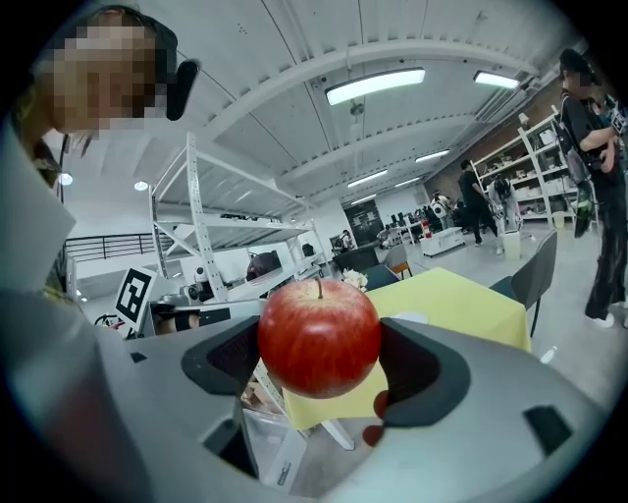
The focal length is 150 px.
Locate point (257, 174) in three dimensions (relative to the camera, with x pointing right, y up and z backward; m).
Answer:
(-1.072, 1.283, -2.377)

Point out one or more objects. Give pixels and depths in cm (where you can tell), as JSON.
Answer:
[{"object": "small white plate", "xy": [411, 317]}, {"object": "red apple", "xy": [319, 338], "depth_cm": 6.2}]

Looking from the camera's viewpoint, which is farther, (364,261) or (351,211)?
(351,211)

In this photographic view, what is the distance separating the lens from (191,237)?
2.401 ft

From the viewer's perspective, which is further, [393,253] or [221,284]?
[393,253]

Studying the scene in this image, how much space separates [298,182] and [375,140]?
2174 millimetres

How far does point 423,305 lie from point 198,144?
7.747 ft

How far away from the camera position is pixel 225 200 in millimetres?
1291

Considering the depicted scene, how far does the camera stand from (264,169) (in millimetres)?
2525

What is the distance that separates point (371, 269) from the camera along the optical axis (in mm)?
1203

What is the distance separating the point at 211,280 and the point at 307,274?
67.98 inches

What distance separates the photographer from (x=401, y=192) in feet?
16.557

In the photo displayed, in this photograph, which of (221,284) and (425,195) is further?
(425,195)

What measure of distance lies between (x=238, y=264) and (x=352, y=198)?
4915 mm

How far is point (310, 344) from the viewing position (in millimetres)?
61

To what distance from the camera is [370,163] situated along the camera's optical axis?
3.923 meters

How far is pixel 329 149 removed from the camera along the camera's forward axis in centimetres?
277.0

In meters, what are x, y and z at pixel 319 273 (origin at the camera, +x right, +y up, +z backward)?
(0.024, -0.420, -2.275)
